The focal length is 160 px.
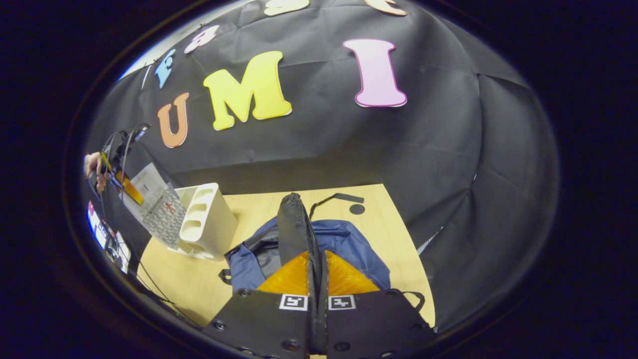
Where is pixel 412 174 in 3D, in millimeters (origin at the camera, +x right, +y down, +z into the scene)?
(396, -96, 593)

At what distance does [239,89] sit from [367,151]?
1.824 feet

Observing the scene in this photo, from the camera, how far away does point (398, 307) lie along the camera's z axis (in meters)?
0.053

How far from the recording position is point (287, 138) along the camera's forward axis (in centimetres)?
55.9

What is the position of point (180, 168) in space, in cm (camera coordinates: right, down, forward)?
(-75.9, -16.7, 66.9)

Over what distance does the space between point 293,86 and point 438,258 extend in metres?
1.116

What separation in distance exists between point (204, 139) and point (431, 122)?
0.942 meters

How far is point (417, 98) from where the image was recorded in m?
0.388

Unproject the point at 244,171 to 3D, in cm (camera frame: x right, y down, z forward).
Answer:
(-31.6, -11.8, 67.2)

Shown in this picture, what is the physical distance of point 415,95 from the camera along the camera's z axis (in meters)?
0.380

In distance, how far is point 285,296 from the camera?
68 mm

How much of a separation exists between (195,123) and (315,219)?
72.8cm

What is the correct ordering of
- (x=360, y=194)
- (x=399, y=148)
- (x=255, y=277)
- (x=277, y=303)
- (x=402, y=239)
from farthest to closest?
1. (x=360, y=194)
2. (x=399, y=148)
3. (x=402, y=239)
4. (x=255, y=277)
5. (x=277, y=303)

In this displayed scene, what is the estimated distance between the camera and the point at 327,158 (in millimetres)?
604

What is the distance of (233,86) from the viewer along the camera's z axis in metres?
0.423

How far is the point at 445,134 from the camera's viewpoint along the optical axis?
0.443 meters

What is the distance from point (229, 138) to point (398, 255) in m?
0.780

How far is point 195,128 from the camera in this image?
54.4 centimetres

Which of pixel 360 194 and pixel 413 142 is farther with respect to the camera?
pixel 360 194

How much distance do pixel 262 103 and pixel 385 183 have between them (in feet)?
1.972

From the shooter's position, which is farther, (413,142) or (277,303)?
(413,142)

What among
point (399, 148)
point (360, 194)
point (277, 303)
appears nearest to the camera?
point (277, 303)
